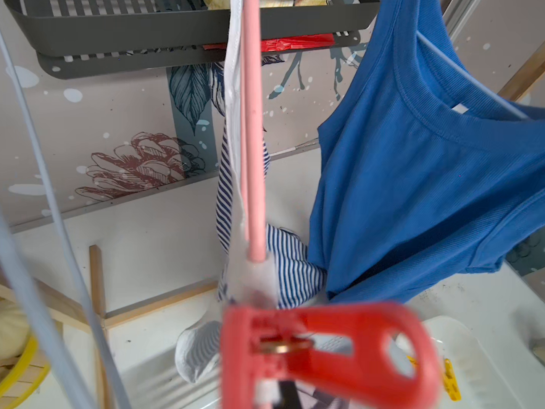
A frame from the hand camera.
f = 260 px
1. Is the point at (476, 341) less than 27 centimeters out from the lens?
no
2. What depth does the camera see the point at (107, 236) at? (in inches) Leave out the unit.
18.9
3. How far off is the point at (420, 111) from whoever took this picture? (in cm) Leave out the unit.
27.0
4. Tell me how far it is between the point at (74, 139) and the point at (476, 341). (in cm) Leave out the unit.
75.6
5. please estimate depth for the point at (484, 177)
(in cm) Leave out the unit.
24.1
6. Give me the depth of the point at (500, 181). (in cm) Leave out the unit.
23.9
